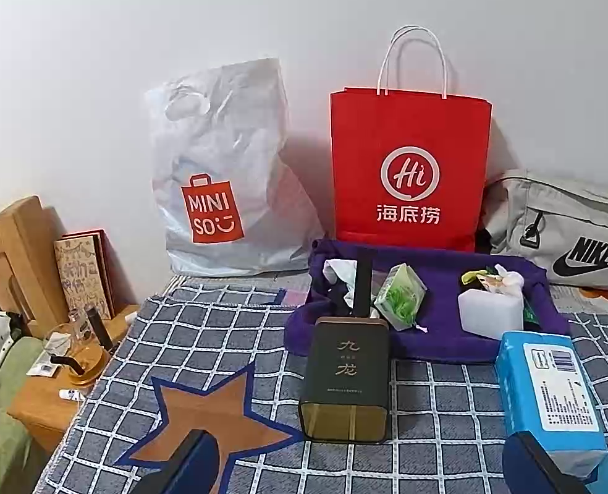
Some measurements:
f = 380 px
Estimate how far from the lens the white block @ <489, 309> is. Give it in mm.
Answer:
In camera coordinates, the white block @ <489, 309> has a depth of 406 millimeters.
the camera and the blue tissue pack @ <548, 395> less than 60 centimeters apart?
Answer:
Yes.
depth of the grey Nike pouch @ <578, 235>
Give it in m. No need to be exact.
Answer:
From the viewpoint of this photo, the grey Nike pouch @ <578, 235> is 0.49 meters away.
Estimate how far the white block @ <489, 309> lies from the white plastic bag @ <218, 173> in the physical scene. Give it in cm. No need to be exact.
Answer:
A straight line from the white plastic bag @ <218, 173> to the white block @ <489, 309> would be 38 centimeters long.
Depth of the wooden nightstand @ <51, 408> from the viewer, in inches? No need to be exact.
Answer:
In this image, the depth of the wooden nightstand @ <51, 408> is roughly 23 inches.
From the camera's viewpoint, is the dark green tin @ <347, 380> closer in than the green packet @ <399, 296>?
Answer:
Yes.
